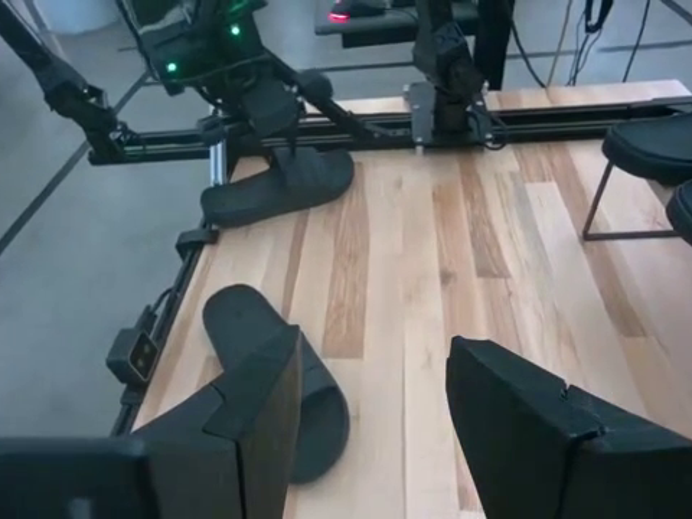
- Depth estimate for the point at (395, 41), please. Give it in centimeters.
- 106.4 cm
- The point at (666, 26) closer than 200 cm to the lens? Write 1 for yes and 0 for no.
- 0
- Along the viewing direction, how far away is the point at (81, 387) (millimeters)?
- 1470 mm
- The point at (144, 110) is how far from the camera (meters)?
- 2.905 m
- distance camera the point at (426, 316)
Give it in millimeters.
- 535 mm
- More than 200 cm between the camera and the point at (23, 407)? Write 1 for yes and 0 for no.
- 0
